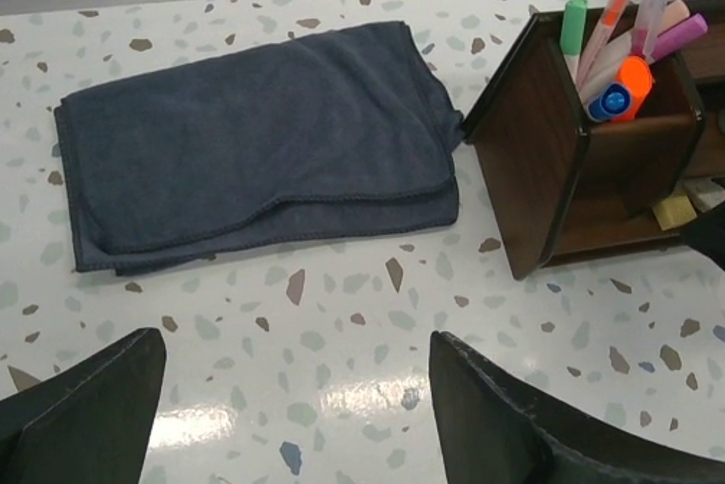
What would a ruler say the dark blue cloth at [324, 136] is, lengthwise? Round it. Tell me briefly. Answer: Estimated 31 centimeters.
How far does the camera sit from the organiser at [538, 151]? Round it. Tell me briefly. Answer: Roughly 36 centimeters from the viewpoint.
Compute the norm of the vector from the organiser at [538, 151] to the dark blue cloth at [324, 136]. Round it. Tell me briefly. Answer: 16 centimeters or so.
